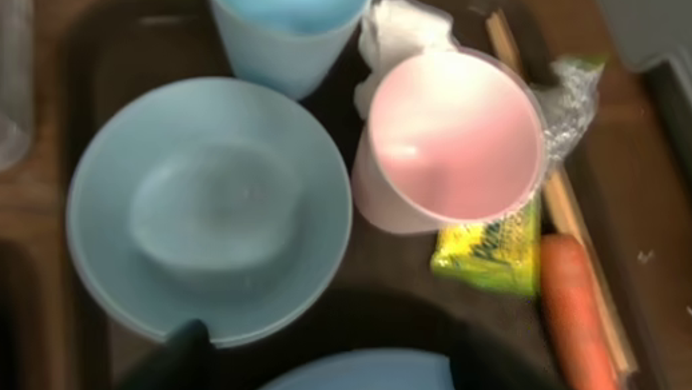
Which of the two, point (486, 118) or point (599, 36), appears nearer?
point (486, 118)

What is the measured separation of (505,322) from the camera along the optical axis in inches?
9.85

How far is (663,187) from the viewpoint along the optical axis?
0.30m

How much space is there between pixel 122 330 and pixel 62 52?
6.24 inches

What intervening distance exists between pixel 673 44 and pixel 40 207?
0.39 meters

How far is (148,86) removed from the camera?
0.796ft

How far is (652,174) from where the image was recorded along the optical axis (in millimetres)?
303

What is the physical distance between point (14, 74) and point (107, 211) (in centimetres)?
8.7

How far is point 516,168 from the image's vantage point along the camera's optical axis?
18.8cm

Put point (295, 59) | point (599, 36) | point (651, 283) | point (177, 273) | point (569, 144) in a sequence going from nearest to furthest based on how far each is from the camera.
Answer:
point (295, 59) → point (177, 273) → point (569, 144) → point (651, 283) → point (599, 36)

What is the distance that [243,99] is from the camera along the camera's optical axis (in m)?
0.22

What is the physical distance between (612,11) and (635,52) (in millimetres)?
38

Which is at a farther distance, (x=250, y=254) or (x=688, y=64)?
(x=688, y=64)

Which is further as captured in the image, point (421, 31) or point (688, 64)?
point (688, 64)

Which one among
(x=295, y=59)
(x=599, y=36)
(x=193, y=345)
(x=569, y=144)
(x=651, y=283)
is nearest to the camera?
(x=193, y=345)

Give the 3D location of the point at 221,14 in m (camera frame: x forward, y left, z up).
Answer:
(0.178, 0.052, 0.076)

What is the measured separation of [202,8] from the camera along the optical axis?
10.31 inches

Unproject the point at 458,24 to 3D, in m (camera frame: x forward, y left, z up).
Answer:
(0.298, -0.077, 0.117)

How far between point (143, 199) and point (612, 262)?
10.94 inches

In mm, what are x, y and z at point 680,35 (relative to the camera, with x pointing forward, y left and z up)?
(283, -215, 103)

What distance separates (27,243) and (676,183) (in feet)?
1.31

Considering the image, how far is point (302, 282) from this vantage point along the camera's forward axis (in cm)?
20.5

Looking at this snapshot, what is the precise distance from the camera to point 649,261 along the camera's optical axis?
11.21 inches
